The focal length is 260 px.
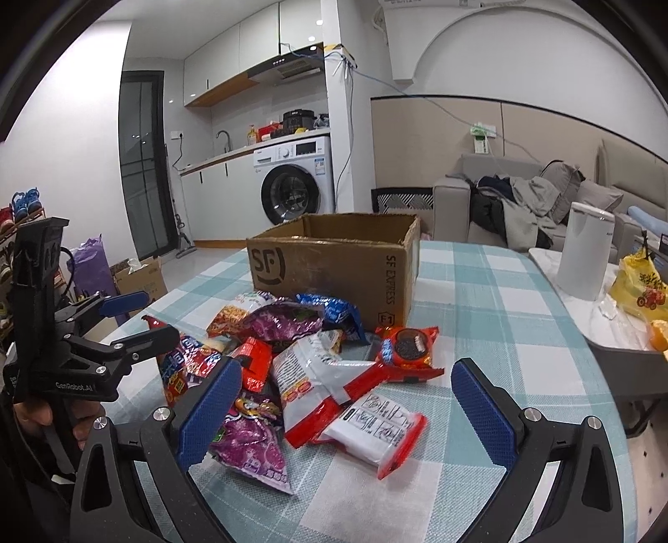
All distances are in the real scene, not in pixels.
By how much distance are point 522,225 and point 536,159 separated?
144.8cm

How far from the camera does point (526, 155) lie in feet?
5.788

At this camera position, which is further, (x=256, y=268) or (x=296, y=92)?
(x=296, y=92)

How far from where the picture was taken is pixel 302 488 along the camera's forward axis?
0.134m

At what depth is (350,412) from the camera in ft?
0.547

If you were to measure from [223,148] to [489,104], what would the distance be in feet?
10.527

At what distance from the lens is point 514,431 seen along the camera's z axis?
0.054 meters

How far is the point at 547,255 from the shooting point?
28.56 inches

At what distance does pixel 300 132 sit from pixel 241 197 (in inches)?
35.06

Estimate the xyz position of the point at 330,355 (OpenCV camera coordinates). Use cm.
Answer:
(-1.2, 5.2, 19.3)

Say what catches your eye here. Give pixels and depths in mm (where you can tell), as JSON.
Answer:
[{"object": "white canister", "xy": [585, 250]}, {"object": "box", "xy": [334, 272], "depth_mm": 273}, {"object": "cookie pack", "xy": [409, 346], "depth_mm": 226}, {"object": "yellow plastic bag", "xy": [638, 287]}, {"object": "white-and-red packet", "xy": [375, 430], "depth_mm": 153}]

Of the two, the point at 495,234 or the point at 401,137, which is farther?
the point at 401,137

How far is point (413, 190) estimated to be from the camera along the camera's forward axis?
2265mm

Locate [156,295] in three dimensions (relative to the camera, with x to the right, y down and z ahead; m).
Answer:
(-1.304, 0.053, 1.412)

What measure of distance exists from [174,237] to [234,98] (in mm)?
1963

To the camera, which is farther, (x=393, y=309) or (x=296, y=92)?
(x=296, y=92)

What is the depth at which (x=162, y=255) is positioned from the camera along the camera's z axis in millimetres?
2512

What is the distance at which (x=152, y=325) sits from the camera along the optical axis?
143mm
